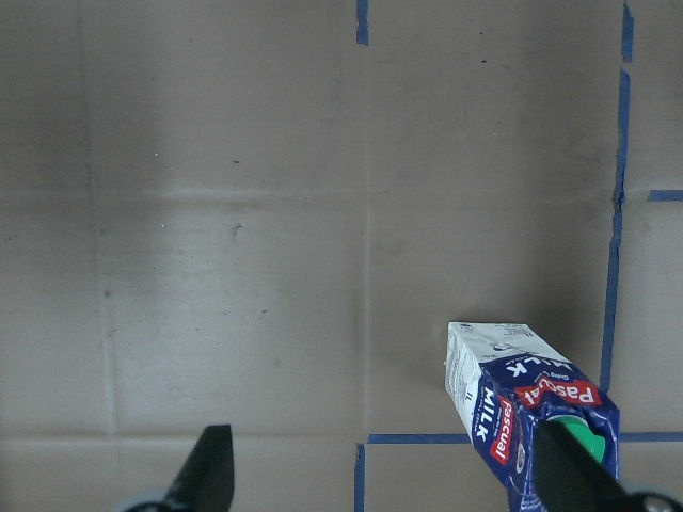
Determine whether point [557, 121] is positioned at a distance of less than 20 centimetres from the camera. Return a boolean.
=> false
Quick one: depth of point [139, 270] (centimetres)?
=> approximately 46.5 centimetres
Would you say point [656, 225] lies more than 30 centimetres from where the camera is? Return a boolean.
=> true
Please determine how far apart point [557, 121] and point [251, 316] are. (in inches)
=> approximately 13.3 inches
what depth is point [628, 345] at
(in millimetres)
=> approximately 477 millimetres
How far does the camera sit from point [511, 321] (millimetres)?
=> approximately 474 millimetres
